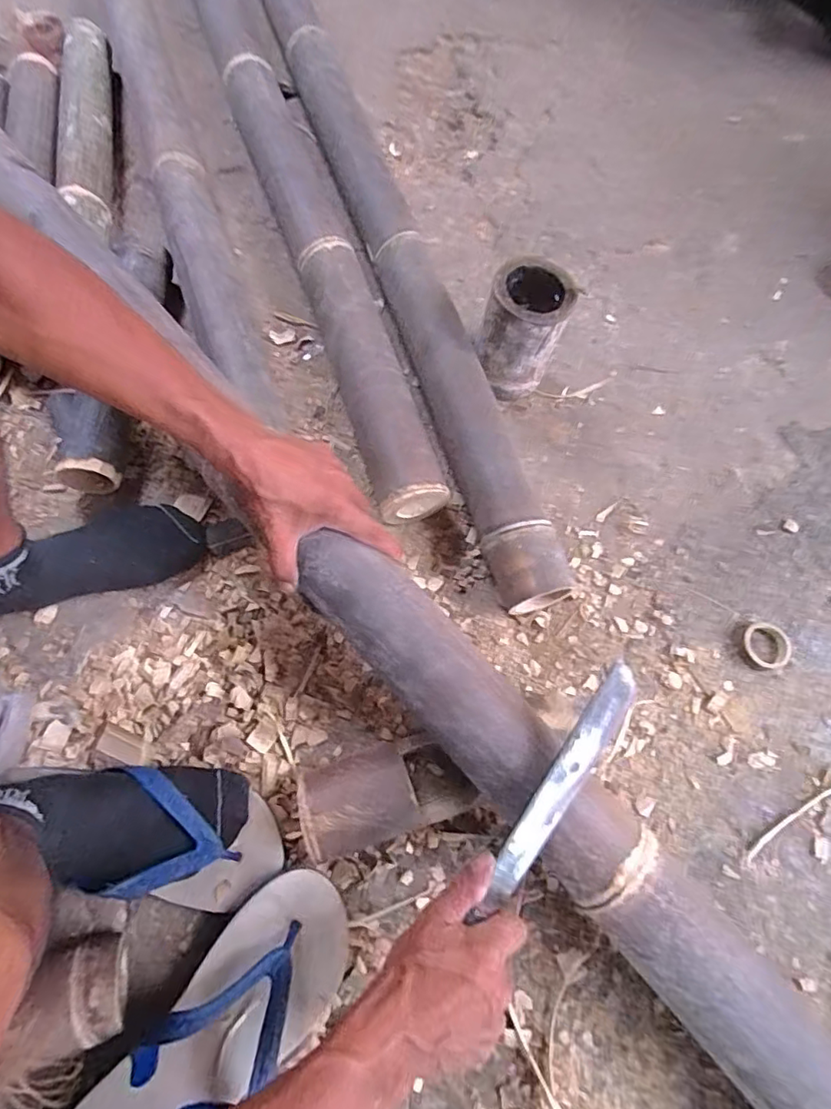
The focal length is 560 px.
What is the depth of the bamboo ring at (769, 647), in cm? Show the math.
Edge pixels: (740, 646), (793, 646)
Actual size ≈ 5.9 cm
Size in pixels = 793 - 740 = 53 px
Depth = focal length · actual size / size in pixels = 560 · 5.9 / 53 = 62.3 cm
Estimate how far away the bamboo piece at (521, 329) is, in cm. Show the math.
Edge pixels: (559, 266), (498, 400)
Actual size ≈ 18.2 cm
Size in pixels = √((559 - 498)² + (400 - 266)²) = 147 px
Depth = focal length · actual size / size in pixels = 560 · 18.2 / 147 = 69.3 cm
